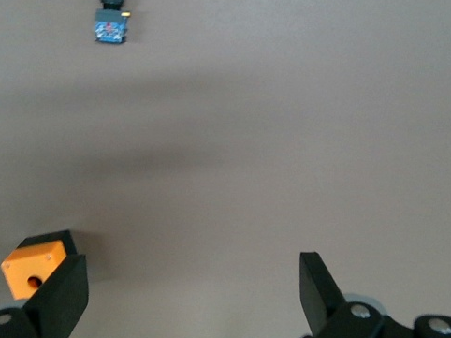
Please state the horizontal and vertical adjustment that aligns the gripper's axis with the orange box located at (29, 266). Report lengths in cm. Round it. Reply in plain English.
Aligning the claw with the orange box located at (29, 266) in the gripper's own frame takes 24 cm left and 16 cm down.
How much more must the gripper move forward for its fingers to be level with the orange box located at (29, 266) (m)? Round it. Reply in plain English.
Along the gripper's pointing direction, the orange box located at (29, 266) lies ahead of the fingertips by 0.31 m.
